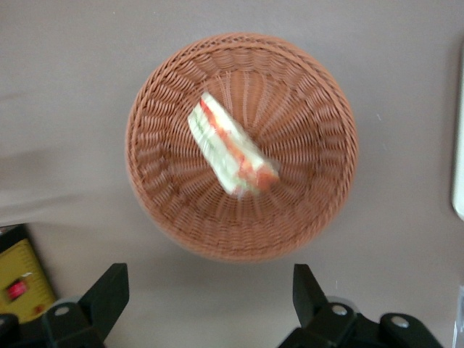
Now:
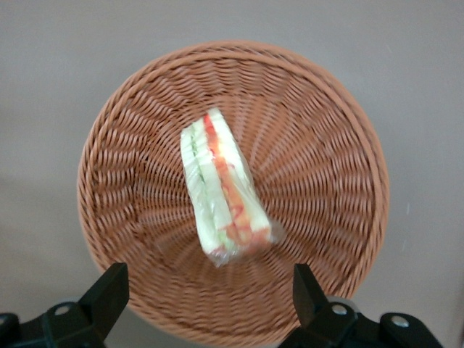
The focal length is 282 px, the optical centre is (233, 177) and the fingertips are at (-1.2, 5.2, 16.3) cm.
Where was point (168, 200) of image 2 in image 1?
[196, 171]
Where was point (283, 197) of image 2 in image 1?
[277, 141]
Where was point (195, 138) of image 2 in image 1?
[199, 120]
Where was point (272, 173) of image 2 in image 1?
[264, 125]
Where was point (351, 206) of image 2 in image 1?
[329, 131]
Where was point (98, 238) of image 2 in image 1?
[158, 212]
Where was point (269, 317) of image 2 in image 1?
[296, 228]
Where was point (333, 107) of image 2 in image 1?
[291, 62]
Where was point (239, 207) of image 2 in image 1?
[242, 156]
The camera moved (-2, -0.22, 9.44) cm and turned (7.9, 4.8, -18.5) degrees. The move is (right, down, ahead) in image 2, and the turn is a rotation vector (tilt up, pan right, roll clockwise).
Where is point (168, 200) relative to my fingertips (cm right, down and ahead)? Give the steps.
In image 1: (196, 171)
Lens distortion: small
With the camera's turn undone = (196, 171) rotated by (-7.9, -4.8, 18.5) degrees = (169, 194)
Shift in y = 194 - 200 = -6 px, too small to triangulate
Depth ≈ 31.0 cm
Right of the camera = (x - centre x) · depth / focal length = (168 - 233) · 31.0 / 282 = -7.1 cm
Down from the camera = (y - centre y) · depth / focal length = (200 - 177) · 31.0 / 282 = 2.5 cm
Offset = (right, down, depth) - fingertips = (-7.1, 2.5, 31.0) - (-1.2, 5.2, 16.3) = (-5.9, -2.7, 14.7) cm
Would the fingertips close on that exact spot? no
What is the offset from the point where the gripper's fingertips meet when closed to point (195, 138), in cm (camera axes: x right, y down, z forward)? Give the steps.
In image 1: (199, 120)
Lens distortion: small
With the camera's turn undone = (199, 120) rotated by (-7.9, -4.8, 18.5) degrees = (190, 147)
Shift in y = 147 - 138 = 9 px, too small to triangulate
Depth ≈ 25.8 cm
Right of the camera = (x - centre x) · depth / focal length = (195 - 233) · 25.8 / 282 = -3.5 cm
Down from the camera = (y - centre y) · depth / focal length = (138 - 177) · 25.8 / 282 = -3.6 cm
Offset = (right, down, depth) - fingertips = (-3.5, -3.6, 25.8) - (-1.2, 5.2, 16.3) = (-2.3, -8.8, 9.5) cm
Would the fingertips close on that exact spot? no
